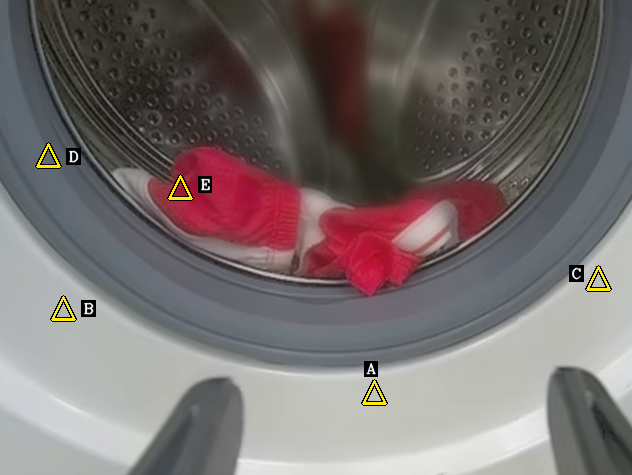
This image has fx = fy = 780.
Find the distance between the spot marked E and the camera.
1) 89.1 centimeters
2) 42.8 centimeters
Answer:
2
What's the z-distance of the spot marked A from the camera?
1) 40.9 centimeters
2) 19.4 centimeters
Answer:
1
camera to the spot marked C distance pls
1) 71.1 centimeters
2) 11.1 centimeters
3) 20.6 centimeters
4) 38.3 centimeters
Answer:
4
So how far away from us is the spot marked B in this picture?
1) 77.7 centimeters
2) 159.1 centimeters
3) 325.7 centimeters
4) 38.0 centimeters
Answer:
4
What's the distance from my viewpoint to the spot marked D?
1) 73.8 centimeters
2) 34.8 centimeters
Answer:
2
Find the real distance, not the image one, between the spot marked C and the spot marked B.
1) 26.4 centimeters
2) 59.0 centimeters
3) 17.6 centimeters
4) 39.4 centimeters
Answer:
1
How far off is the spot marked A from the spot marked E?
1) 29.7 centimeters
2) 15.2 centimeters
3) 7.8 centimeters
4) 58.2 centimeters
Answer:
2
